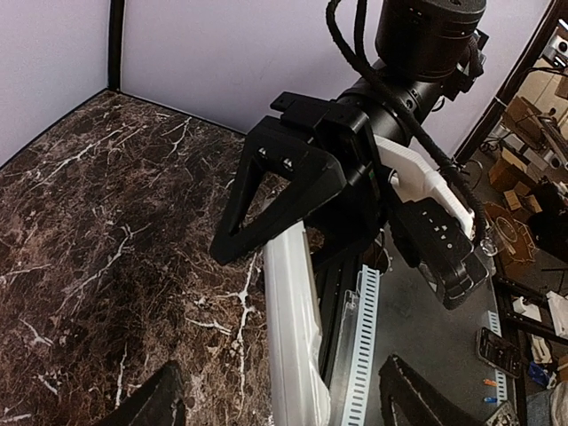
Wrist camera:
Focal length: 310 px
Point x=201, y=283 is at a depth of 0.466 m.
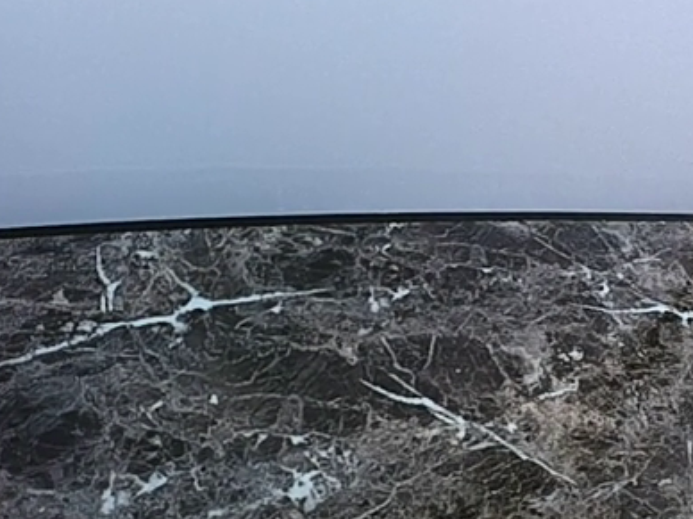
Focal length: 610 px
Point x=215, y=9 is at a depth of 0.413 m.
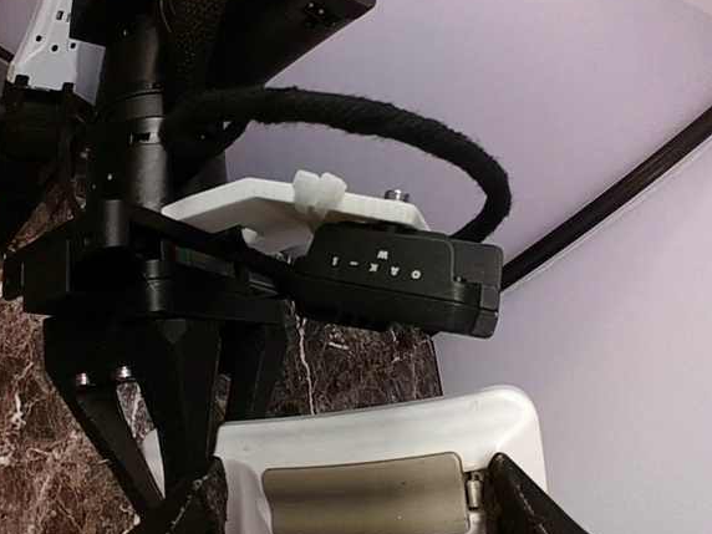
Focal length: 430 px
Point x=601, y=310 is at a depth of 0.622 m.
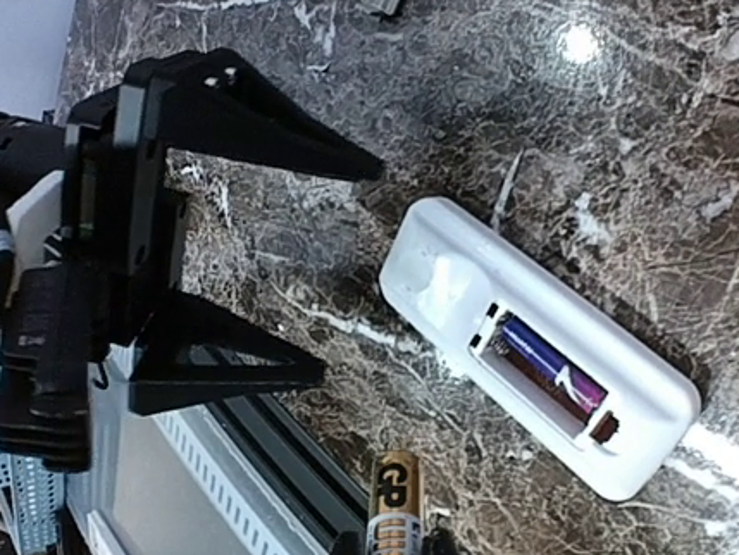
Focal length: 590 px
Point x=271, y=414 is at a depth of 0.337 m.
